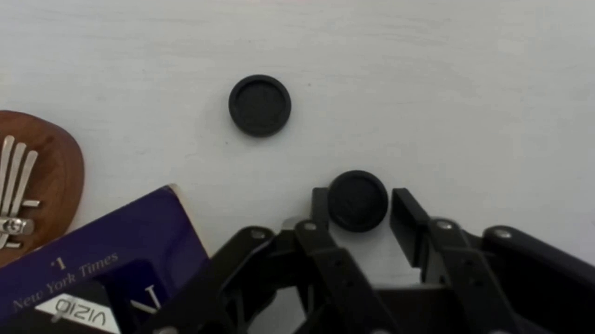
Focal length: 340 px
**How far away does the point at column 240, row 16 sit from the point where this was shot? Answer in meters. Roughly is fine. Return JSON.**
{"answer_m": 0.18}

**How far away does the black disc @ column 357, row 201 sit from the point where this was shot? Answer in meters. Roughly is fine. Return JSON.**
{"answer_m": 0.17}

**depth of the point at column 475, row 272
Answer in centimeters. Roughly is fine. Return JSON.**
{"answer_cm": 9}

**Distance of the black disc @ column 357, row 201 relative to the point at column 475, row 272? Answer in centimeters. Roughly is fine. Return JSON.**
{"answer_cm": 8}

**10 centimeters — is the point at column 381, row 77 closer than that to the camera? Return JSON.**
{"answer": false}

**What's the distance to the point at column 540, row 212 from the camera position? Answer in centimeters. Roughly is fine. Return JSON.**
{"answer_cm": 18}

